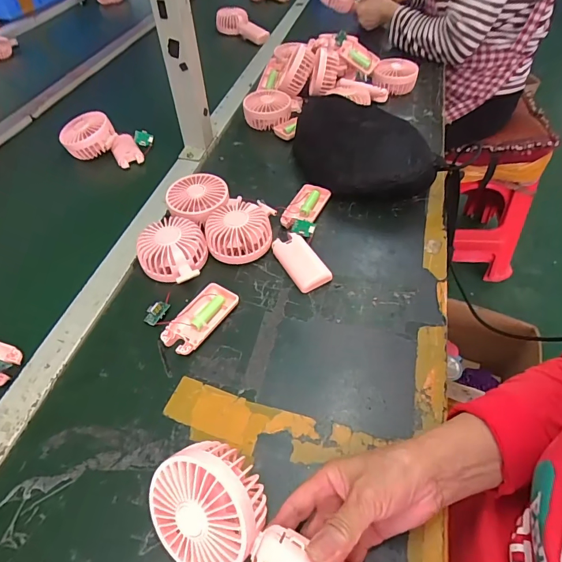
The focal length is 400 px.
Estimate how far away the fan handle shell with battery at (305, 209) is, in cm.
58.0
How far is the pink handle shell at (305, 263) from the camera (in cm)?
51.5
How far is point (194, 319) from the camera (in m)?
0.458
